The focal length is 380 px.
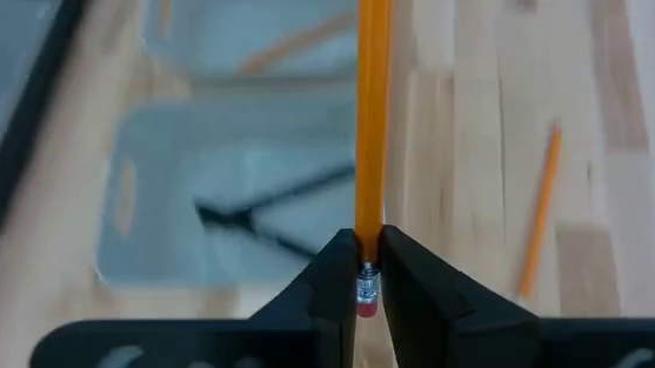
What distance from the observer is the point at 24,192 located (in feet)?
1.171

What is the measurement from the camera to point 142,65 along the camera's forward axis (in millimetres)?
394

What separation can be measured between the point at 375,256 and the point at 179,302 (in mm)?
271

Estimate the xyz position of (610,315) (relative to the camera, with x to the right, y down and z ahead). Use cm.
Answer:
(22.6, 10.5, 30.0)

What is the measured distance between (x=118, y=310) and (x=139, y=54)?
0.841 feet

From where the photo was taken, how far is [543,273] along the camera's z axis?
0.312 meters

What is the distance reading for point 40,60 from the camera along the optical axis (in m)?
0.386

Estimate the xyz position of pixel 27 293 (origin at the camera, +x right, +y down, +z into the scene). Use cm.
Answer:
(-25.8, 9.4, 32.8)

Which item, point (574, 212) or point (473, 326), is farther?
point (574, 212)

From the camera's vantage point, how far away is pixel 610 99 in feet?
1.173

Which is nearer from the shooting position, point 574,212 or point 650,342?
point 650,342

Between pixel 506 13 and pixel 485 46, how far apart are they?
0.049 m

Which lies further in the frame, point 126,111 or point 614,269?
point 126,111

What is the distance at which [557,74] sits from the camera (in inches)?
14.49

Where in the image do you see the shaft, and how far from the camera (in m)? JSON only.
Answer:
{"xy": [373, 102], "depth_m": 0.086}

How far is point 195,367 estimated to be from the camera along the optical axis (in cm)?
3.7

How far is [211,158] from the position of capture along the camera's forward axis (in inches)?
14.03

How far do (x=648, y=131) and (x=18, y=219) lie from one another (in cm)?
58.7
